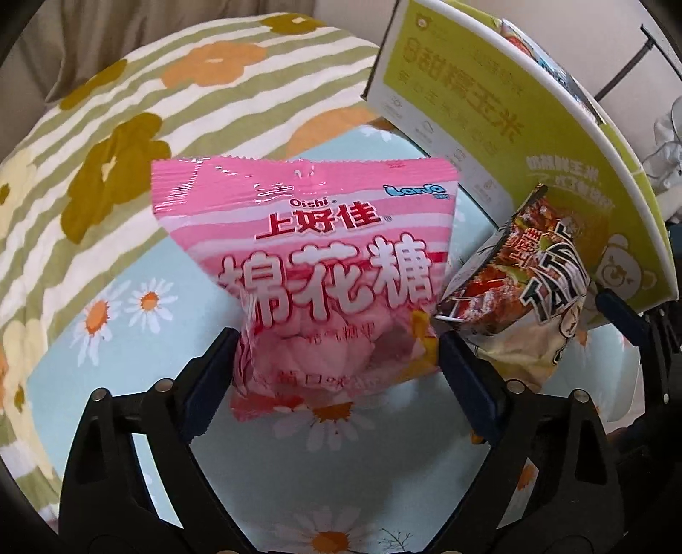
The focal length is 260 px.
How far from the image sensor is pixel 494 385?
0.216 feet

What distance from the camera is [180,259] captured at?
0.131 meters

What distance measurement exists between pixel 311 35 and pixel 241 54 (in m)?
0.264

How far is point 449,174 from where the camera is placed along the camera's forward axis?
3.81 inches

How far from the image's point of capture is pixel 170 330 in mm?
113

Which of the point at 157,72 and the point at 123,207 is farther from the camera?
the point at 157,72

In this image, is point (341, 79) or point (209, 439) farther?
point (341, 79)

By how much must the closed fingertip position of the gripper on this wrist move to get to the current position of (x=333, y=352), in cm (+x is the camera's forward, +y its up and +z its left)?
(-5.2, 0.6, 0.2)

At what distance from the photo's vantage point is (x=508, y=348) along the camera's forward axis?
0.307 feet

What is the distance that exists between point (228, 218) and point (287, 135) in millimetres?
382

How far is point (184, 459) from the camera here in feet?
0.125

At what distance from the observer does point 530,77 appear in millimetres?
92

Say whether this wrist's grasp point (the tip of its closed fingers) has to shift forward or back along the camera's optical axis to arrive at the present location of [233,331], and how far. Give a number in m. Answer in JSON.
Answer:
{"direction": "back", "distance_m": 0.034}

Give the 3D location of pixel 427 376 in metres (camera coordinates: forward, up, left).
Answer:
(0.130, -0.065, -0.048)

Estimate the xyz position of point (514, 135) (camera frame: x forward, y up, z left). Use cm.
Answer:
(12.9, 8.1, -11.2)

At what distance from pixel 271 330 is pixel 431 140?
0.625 ft

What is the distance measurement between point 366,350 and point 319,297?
0.023 metres

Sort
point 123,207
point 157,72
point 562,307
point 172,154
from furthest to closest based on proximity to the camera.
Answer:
point 157,72 > point 172,154 > point 123,207 > point 562,307

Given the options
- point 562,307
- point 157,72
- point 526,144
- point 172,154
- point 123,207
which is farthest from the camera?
point 157,72

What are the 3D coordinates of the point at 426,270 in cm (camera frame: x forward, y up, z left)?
(7.7, -0.3, -2.6)

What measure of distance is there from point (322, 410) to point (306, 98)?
545 millimetres

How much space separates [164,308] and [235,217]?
80mm

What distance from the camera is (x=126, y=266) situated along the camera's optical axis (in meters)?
0.260

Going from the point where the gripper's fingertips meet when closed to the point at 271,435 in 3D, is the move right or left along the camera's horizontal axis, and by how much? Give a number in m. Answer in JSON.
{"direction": "left", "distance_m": 0.034}

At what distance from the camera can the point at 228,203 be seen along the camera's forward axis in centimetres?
8.5

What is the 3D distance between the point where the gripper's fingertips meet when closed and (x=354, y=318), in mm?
57

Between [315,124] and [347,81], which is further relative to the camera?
[347,81]
